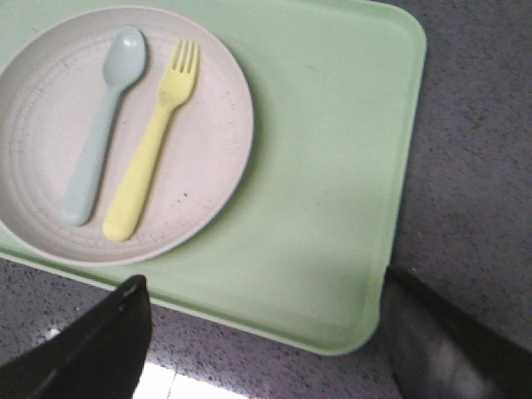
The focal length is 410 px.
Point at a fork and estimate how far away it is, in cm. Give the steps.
Position in the image: (176, 86)
Opposite edges: (113, 240), (194, 43)
Span in pixels = √((194 − 113)² + (240 − 43)²) = 213 px
Actual span ≈ 16.4 cm
Depth = focal length × actual span / span in pixels = 410 × 16.4 / 213 = 31.6 cm
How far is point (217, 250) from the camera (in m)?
0.288
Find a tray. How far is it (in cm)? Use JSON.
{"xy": [285, 268], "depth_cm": 28.3}
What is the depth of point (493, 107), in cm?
31.5
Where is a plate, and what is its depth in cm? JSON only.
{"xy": [52, 81], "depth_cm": 32.9}
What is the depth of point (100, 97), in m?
0.324
